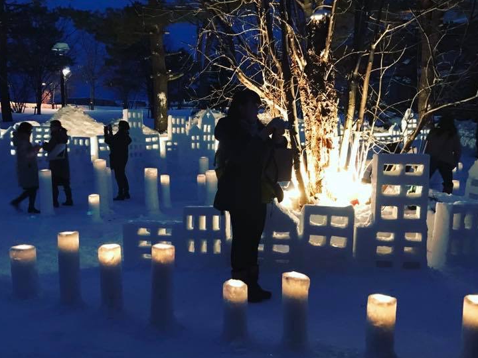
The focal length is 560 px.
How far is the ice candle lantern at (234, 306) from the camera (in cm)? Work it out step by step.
Edge pixels: (234, 279), (234, 341)
Real span ≈ 39.2 cm
Span in the image = 341 - 279 = 62 px
Distance = focal length × real span / span in the image = 560 × 39.2 / 62 = 354.1 cm
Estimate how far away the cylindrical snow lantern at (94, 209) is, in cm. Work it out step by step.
Edge pixels: (93, 193), (94, 221)
Real span ≈ 38.2 cm
Span in the image = √((94 - 93)² + (221 - 193)²) = 28 px
Distance = focal length × real span / span in the image = 560 × 38.2 / 28 = 764.0 cm
